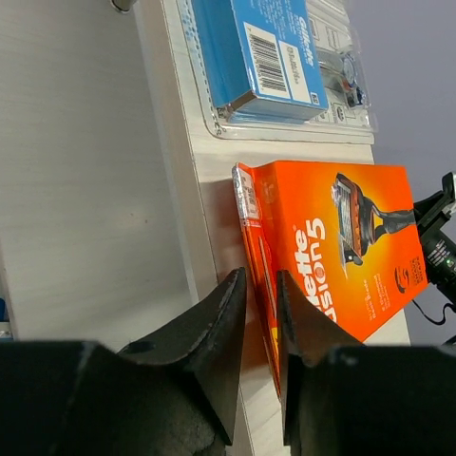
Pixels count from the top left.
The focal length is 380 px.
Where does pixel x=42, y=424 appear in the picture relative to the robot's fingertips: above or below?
Below.
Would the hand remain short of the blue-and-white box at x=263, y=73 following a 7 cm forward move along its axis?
Yes.
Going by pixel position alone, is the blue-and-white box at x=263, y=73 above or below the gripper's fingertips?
Above.
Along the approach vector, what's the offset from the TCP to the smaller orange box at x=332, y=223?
4.7 cm.
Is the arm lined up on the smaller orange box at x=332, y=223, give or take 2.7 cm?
No.
